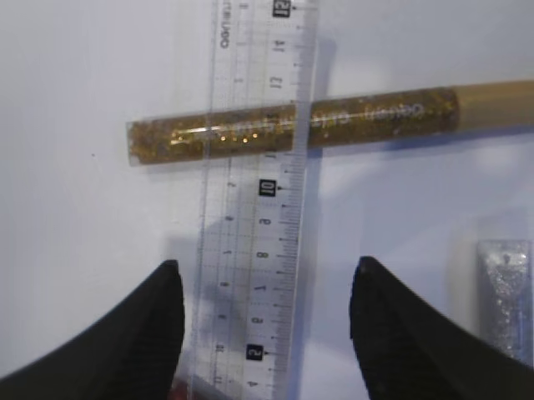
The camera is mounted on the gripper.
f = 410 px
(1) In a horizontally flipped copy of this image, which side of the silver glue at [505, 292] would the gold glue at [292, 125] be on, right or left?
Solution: right
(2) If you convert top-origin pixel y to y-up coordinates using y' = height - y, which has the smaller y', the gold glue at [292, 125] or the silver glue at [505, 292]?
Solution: the silver glue
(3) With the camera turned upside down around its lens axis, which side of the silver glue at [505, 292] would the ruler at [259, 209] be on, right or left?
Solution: right
